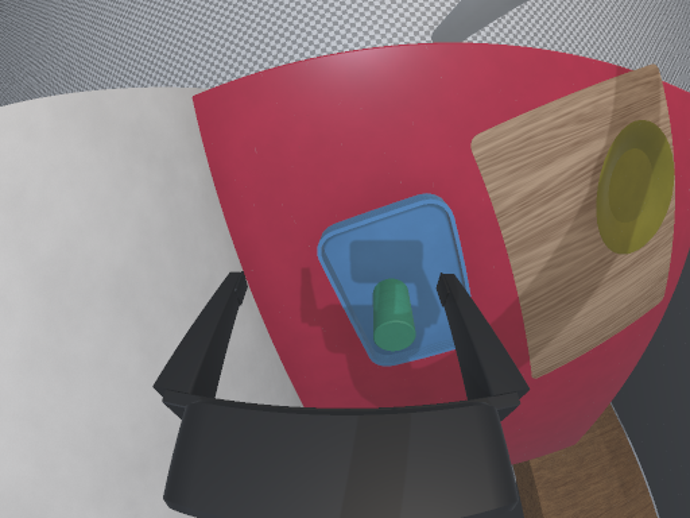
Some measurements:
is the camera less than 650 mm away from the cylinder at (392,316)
yes

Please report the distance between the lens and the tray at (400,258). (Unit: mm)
~316 mm

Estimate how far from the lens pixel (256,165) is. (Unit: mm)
~279 mm

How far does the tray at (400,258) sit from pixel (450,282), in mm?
~173 mm

